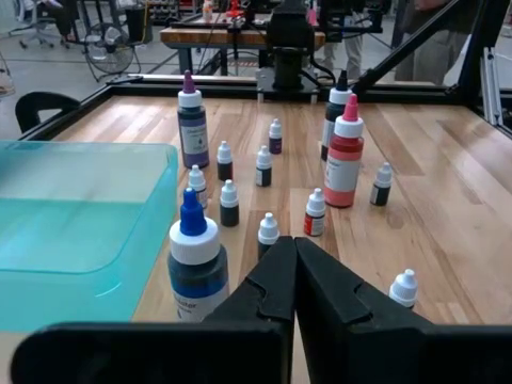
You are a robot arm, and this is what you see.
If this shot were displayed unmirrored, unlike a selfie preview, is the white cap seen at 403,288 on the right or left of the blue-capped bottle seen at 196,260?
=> right
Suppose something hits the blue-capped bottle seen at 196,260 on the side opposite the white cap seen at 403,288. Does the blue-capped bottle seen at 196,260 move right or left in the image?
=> right
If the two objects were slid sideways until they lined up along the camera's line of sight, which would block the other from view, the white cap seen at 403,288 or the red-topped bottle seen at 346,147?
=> the white cap
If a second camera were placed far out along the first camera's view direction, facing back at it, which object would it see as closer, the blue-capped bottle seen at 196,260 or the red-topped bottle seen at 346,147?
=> the red-topped bottle
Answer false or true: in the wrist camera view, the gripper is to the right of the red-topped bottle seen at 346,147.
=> false
